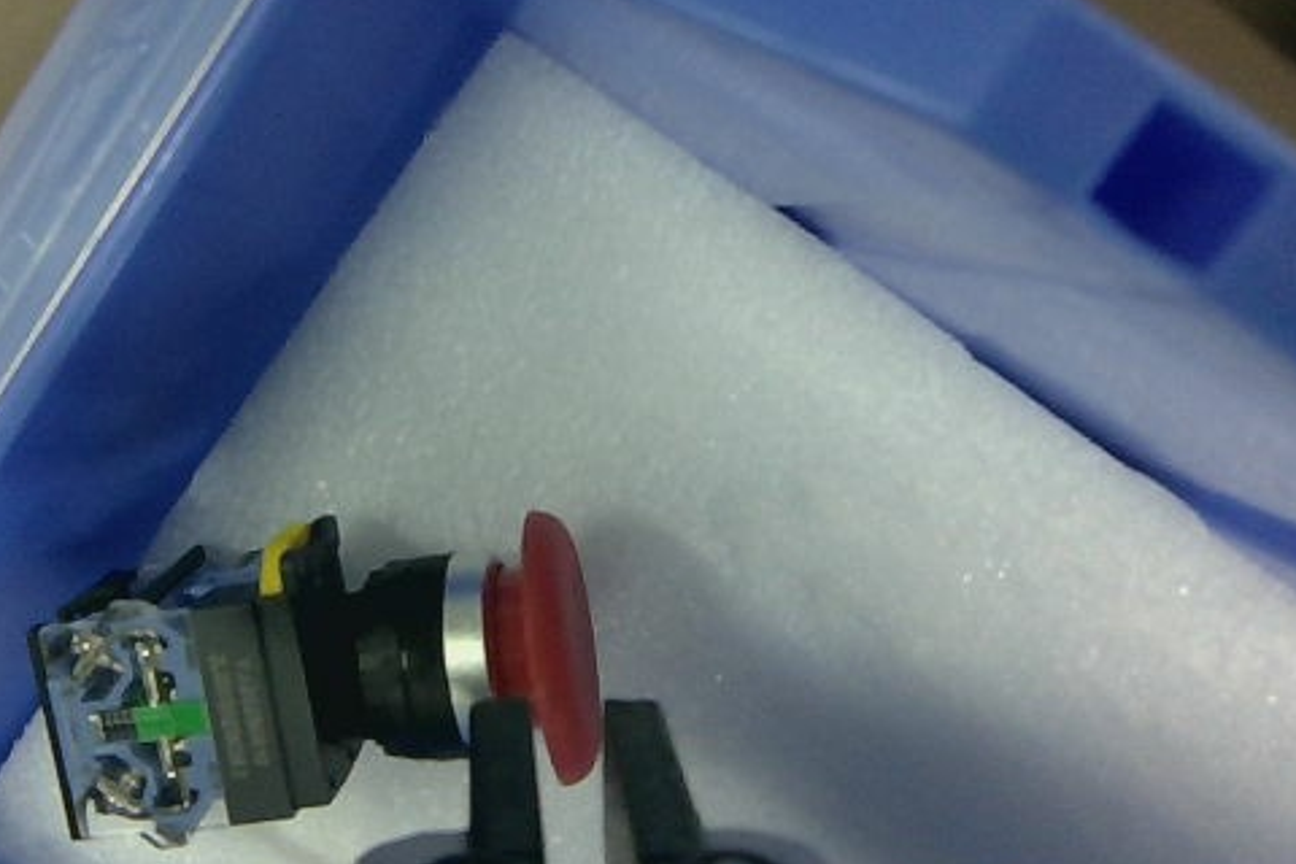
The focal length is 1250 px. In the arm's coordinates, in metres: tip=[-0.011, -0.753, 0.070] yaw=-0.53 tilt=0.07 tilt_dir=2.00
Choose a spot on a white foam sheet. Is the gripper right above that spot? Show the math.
White foam sheet: at (935, 641)
Going straight down, the gripper lands at: (563, 764)
Error right in the image ~ 0.059 m
Error up in the image ~ 0.003 m
Image right, in the arm's axes = (cos(yaw), sin(yaw)) = (cos(-0.53), sin(-0.53)) = (0.863, -0.506)
Image up, in the arm's axes = (-sin(yaw), cos(yaw)) = (0.506, 0.863)
Move = error right * image right + error up * image up = 0.059 * (0.863, -0.506) + 0.003 * (0.506, 0.863) = (0.052, -0.027) m
Goal = tip + move = (-0.011, -0.753) + (0.052, -0.027) = (0.041, -0.780) m
Distance to move = sqrt(0.052**2 + (-0.027)**2) = 0.059 m
Lined up (within 0.02 m)? 0.059 >= 0.02, so no
